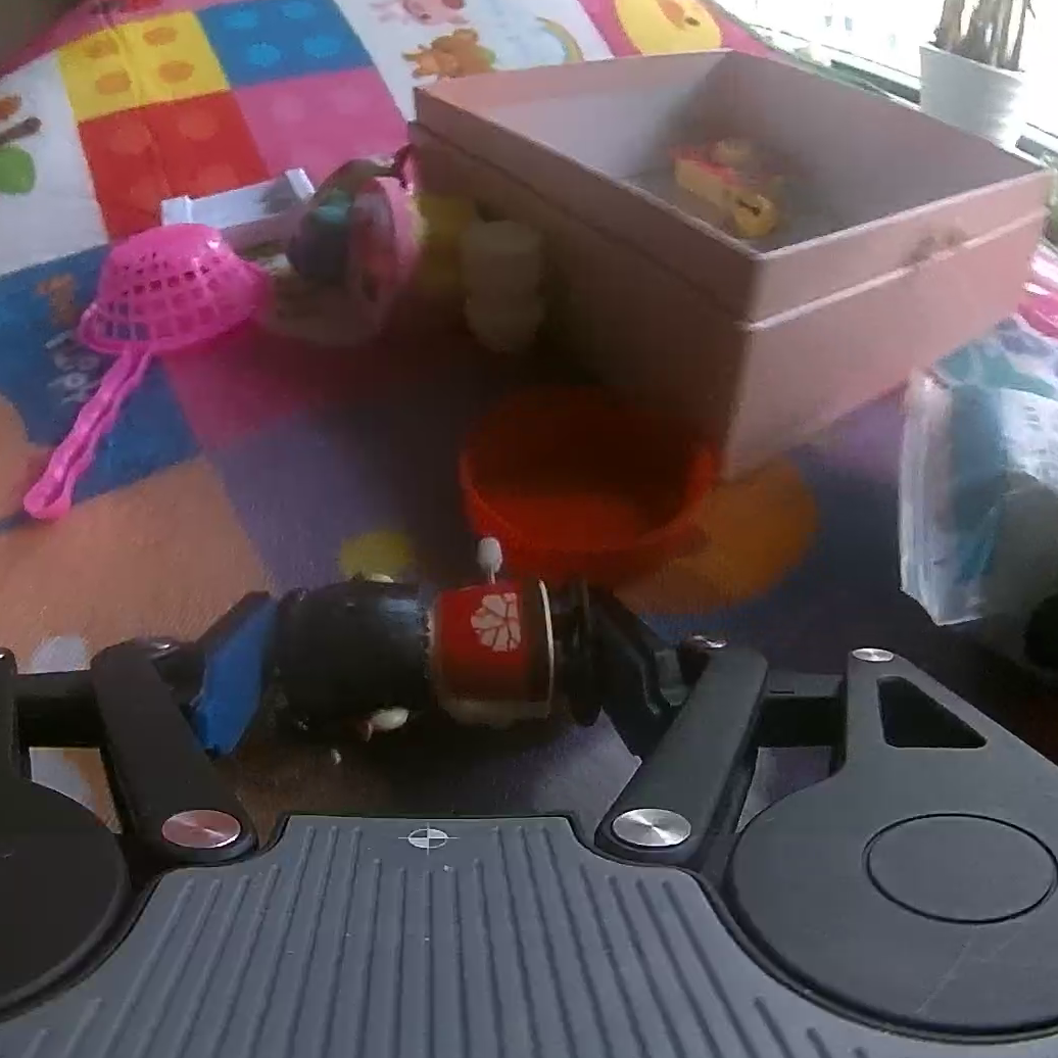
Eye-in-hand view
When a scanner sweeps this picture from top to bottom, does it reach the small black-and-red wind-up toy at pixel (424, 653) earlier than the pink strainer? no
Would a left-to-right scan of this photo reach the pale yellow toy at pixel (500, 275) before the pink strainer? no
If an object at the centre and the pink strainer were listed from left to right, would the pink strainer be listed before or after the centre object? before
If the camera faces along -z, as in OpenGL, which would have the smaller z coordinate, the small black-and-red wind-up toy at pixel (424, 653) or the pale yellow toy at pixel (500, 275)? the pale yellow toy
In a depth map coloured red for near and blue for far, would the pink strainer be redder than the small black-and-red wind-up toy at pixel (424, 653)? no
